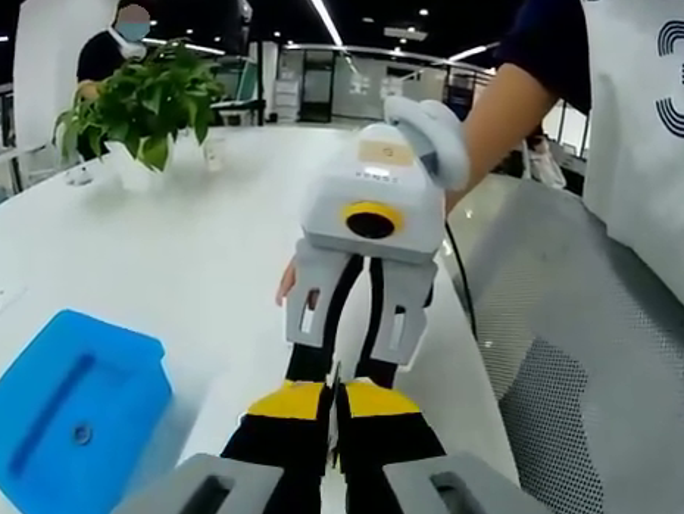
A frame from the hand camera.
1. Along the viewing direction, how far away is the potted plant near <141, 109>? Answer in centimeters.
45.4 centimeters
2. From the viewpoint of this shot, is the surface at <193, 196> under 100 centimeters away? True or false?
true
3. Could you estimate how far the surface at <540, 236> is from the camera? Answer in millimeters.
295 millimeters
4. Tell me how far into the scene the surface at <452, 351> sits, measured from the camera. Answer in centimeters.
27.9 centimeters
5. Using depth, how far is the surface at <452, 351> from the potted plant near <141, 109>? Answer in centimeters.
63.7 centimeters
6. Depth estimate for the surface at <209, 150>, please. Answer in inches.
28.0 inches
